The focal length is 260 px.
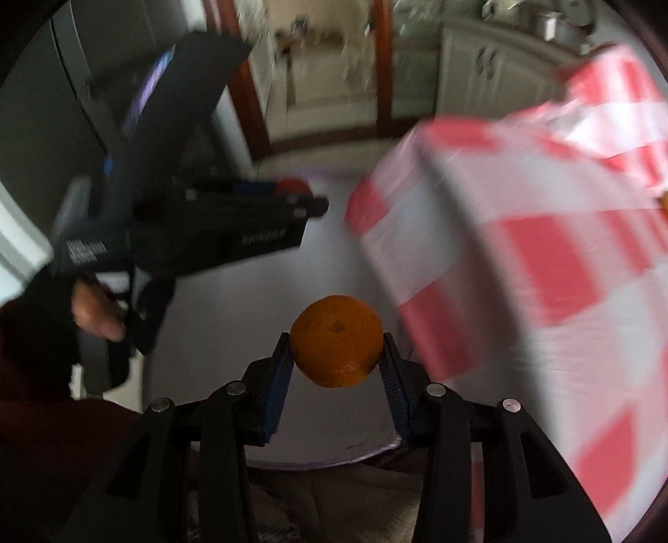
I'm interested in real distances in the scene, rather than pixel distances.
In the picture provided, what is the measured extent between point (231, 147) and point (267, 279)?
123.5 centimetres

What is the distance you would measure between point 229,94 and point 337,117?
2.651 feet

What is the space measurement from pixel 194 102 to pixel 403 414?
13.2cm

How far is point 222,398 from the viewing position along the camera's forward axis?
7.0 centimetres

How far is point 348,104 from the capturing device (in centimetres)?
171.3

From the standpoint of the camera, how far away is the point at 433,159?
142 millimetres

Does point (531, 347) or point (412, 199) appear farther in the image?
point (412, 199)

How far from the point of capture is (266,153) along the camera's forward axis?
1.41 metres

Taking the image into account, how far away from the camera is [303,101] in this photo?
184.0cm

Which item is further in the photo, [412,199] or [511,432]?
[412,199]

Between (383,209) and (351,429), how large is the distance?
231mm

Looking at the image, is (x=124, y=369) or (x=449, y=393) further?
(x=124, y=369)

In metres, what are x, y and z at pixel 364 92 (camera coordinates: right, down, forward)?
(0.260, -1.571, 1.853)

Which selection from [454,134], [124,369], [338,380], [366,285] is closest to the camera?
[338,380]

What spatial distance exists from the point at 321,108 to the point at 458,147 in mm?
1966

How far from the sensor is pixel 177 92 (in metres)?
0.06

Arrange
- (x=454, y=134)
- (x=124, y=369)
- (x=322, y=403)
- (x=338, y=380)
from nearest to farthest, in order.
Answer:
1. (x=338, y=380)
2. (x=124, y=369)
3. (x=454, y=134)
4. (x=322, y=403)

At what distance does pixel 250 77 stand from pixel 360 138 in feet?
2.42

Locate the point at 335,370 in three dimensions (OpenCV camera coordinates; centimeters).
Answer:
(0.0, 3.9, 9.6)

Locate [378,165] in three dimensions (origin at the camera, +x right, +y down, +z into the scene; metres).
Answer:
(0.033, -0.079, 0.179)

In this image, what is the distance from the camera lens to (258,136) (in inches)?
51.26

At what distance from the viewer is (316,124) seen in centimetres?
154.9

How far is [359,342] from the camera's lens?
3.87 inches
